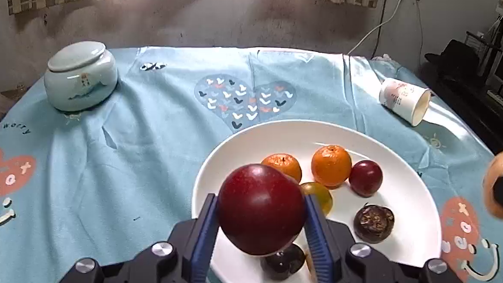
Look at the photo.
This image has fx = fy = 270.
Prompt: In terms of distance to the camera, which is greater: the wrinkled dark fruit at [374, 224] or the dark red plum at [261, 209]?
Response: It would be the wrinkled dark fruit.

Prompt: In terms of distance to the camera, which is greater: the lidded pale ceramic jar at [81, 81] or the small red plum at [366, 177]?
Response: It would be the lidded pale ceramic jar.

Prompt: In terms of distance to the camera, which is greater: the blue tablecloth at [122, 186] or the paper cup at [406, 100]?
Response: It would be the paper cup.

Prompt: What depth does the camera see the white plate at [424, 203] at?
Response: The depth is 25 centimetres.

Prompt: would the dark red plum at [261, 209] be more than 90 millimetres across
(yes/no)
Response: no

